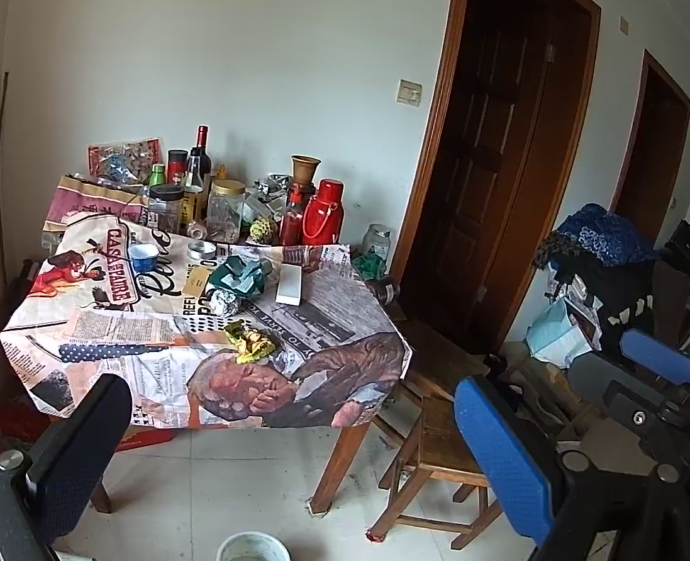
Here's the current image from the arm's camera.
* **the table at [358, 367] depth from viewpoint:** 70.6 centimeters
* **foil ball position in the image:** [224, 302]
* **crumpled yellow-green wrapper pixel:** [252, 343]
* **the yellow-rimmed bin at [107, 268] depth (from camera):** Yellow-rimmed bin not found
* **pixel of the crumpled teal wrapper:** [243, 274]
